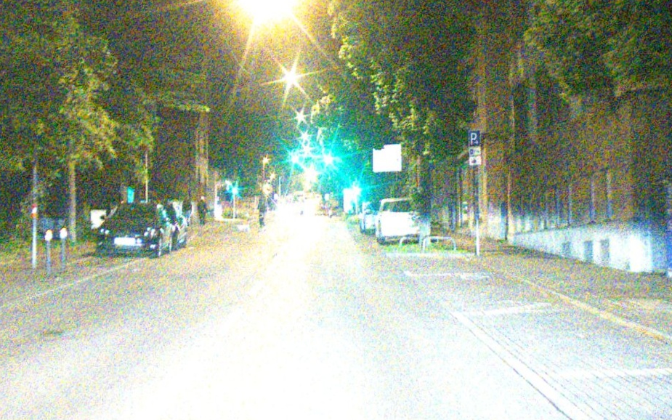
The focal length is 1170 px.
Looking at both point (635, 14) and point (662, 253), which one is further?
point (662, 253)

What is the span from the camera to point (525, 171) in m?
34.8

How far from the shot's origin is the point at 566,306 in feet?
54.0

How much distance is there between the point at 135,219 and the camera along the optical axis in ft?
106

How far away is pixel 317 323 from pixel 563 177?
52.9 feet

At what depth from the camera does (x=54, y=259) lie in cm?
2824

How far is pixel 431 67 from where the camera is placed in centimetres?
3224

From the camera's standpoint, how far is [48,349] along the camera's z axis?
12201 millimetres

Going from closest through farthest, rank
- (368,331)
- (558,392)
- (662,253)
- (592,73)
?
1. (558,392)
2. (368,331)
3. (592,73)
4. (662,253)

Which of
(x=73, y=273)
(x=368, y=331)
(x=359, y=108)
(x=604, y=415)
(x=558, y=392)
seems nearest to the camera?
(x=604, y=415)

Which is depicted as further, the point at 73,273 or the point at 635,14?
the point at 73,273

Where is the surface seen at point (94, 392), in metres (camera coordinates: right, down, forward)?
(-1.96, 1.40, 9.51)

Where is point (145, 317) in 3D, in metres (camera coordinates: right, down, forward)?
(-2.50, 1.34, 15.41)

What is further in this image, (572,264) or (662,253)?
(572,264)

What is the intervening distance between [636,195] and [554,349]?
1129cm

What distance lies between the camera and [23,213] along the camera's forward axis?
31.9m

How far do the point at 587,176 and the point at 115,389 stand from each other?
1910cm

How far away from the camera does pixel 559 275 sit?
21819 mm

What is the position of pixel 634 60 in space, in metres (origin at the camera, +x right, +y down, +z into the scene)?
(3.76, -1.79, 14.72)

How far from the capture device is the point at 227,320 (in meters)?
15.0

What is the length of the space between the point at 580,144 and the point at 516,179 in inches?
351

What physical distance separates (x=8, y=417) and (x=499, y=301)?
1042cm

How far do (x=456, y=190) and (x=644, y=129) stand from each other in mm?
35185
